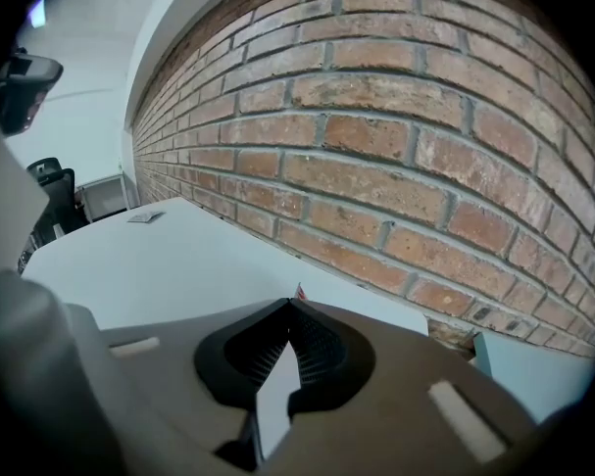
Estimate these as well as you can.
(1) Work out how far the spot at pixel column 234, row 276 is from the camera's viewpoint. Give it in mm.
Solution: 222 mm
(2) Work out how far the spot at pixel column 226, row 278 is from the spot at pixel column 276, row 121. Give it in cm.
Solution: 26.4 cm
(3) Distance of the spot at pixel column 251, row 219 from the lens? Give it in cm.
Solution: 31.0 cm
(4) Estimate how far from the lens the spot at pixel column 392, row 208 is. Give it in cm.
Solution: 16.8 cm
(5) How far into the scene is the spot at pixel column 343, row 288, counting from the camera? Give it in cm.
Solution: 22.9 cm
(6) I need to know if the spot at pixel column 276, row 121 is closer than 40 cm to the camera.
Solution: yes
